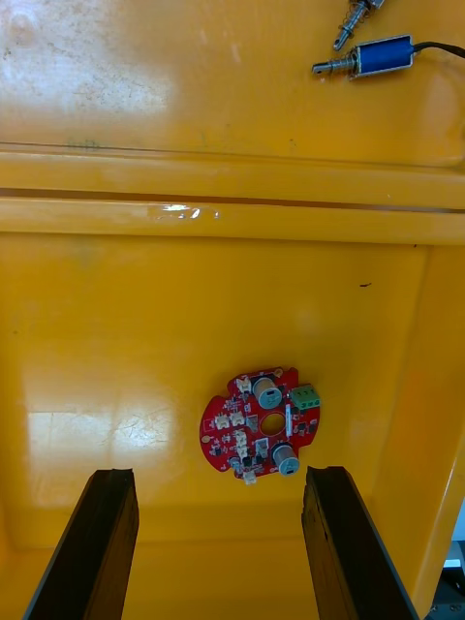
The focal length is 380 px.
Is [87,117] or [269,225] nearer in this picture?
[269,225]

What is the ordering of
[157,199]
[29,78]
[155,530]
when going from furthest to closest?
1. [155,530]
2. [29,78]
3. [157,199]

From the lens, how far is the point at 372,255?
247 millimetres

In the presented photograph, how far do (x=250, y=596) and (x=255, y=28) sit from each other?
1.243 feet

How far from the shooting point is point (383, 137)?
223mm

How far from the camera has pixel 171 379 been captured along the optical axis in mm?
264

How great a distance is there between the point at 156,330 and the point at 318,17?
7.93 inches

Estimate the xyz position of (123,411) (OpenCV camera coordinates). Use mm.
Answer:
(-71, 78, 270)

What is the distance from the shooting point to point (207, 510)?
1.005 feet

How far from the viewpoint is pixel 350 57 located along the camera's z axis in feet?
0.660

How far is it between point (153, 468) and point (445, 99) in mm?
313

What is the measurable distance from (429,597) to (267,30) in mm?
383

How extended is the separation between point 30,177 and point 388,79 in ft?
0.649

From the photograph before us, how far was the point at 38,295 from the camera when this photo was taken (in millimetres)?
237

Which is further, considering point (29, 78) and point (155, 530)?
point (155, 530)

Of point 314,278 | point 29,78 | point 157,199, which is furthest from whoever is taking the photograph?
point 314,278

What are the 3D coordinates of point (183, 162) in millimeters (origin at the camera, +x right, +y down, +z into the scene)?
(-18, -63, 174)

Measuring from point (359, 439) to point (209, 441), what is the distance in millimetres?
121

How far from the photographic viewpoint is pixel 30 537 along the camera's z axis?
0.301 metres

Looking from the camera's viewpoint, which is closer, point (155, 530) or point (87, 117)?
point (87, 117)

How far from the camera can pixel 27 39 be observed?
0.193 meters

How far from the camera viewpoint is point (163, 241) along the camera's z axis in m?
0.233

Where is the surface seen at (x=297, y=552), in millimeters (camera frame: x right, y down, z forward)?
(62, 211, 315)
